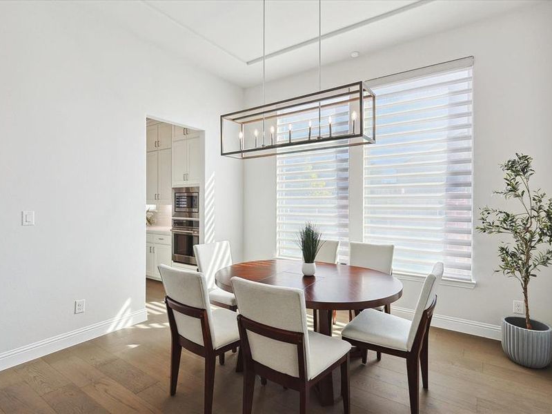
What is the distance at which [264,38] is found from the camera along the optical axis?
3.39m

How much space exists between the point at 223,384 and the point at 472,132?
316 cm

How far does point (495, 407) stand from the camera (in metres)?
2.00

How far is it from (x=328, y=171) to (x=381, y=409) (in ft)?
8.92

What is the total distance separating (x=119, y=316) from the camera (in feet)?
11.0

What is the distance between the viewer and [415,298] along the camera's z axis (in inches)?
136

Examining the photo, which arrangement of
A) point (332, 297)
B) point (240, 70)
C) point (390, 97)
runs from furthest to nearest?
point (240, 70), point (390, 97), point (332, 297)

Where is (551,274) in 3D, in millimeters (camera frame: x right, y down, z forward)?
(2423, 590, 2761)

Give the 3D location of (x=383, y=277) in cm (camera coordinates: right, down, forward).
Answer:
(83, 54, 244)

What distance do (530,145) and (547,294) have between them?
4.38 feet

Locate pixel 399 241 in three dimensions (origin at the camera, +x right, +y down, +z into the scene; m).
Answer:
(1.38, 0.38, 3.54)

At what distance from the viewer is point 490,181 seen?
3.03 metres

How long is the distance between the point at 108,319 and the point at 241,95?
344 cm

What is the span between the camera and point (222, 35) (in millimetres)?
3429

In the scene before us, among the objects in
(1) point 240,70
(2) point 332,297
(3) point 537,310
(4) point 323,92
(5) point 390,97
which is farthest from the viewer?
(1) point 240,70

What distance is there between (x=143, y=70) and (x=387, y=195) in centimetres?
303

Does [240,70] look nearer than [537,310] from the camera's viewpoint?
No

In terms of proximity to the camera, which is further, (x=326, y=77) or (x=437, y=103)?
(x=326, y=77)

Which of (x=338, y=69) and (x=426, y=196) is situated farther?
(x=338, y=69)

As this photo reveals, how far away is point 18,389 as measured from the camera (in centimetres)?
227

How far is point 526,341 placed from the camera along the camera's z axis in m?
2.45

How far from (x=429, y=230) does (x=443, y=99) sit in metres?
1.37

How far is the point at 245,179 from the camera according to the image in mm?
4888
